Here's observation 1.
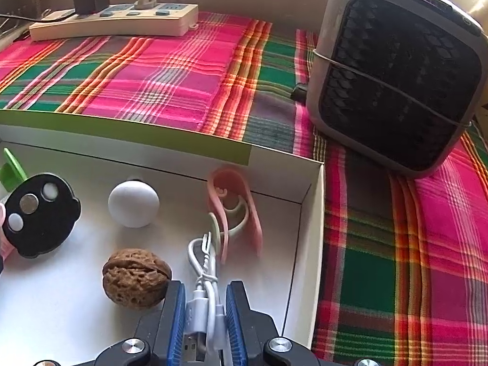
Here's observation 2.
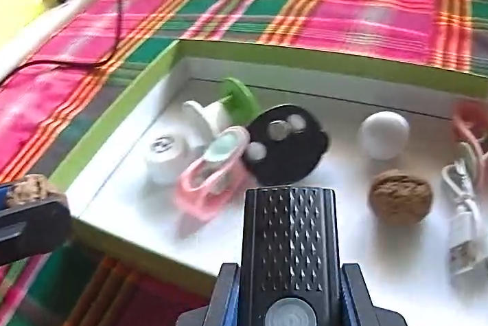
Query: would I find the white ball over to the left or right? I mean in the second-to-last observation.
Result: Left
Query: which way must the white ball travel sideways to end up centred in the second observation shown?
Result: Left
